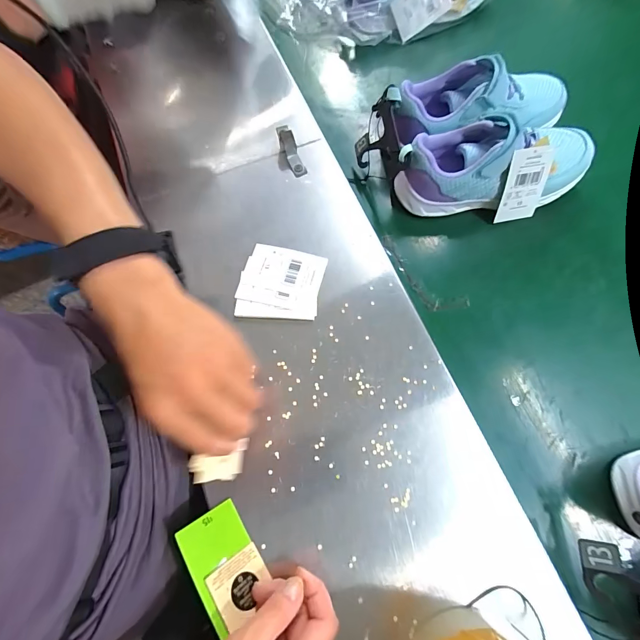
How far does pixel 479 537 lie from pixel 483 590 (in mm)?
35

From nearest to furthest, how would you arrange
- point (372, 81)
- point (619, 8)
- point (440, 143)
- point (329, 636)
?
point (329, 636) → point (440, 143) → point (372, 81) → point (619, 8)

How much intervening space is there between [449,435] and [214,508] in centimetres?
20.7

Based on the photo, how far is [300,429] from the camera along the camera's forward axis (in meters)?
0.31

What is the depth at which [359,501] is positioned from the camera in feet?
0.95

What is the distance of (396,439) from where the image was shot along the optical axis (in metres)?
0.30

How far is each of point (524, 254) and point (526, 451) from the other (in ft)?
0.67

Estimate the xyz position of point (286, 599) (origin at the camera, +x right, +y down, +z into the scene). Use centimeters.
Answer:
(-2.3, 18.9, 23.6)

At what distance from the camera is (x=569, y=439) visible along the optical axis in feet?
1.06

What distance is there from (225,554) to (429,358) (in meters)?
0.23

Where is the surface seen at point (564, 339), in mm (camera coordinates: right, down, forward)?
(245, 19, 351)

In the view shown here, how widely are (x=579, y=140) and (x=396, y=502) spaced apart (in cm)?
40.3

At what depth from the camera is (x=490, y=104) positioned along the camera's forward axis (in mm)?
369

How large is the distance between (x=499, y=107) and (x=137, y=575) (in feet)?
1.82

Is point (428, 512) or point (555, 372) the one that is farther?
point (555, 372)

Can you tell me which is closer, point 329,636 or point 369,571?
point 329,636

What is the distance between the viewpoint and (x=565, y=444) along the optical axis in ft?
1.05

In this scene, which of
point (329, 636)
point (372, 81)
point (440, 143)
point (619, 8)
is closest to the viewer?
point (329, 636)

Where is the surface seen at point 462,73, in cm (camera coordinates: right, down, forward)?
(15.7, -27.0, 38.4)

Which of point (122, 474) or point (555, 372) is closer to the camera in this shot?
point (122, 474)

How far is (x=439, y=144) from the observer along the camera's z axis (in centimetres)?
38.3

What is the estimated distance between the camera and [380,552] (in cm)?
27.7

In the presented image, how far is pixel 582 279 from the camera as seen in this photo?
1.216 feet
